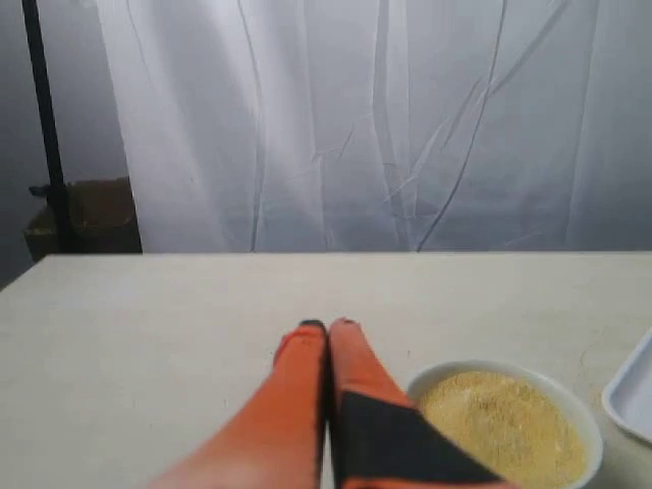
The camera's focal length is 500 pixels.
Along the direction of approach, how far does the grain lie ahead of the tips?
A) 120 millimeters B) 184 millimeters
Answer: B)
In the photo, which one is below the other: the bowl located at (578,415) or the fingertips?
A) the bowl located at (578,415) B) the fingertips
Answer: A)
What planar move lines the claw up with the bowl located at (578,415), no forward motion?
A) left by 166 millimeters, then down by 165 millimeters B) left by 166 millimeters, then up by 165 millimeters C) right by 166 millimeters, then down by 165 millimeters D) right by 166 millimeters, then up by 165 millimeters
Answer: C)
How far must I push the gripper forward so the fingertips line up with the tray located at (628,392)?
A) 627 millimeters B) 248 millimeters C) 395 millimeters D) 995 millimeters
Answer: B)
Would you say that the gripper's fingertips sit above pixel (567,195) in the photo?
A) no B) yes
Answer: A)
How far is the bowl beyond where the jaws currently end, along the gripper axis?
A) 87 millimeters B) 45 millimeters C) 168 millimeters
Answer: C)
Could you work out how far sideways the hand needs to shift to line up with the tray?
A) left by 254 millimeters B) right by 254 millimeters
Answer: B)
